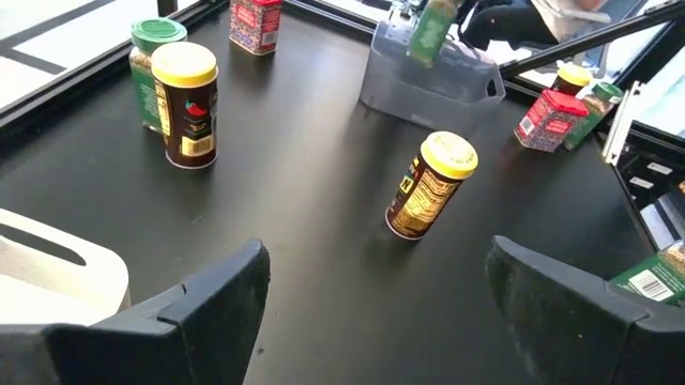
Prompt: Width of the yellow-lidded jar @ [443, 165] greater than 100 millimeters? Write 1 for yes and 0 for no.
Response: 0

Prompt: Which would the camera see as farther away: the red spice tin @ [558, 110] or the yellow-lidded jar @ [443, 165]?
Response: The red spice tin

